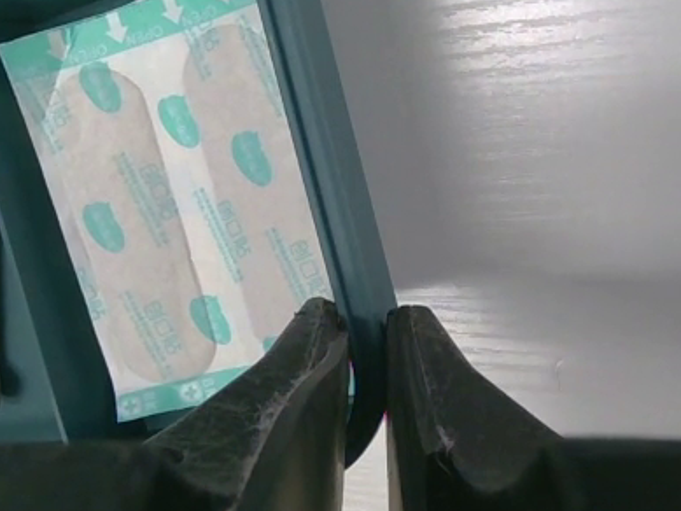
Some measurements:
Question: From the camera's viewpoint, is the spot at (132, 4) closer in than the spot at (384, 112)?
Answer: yes

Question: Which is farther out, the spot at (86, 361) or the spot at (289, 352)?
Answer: Farther: the spot at (86, 361)

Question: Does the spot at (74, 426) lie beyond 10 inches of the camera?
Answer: no

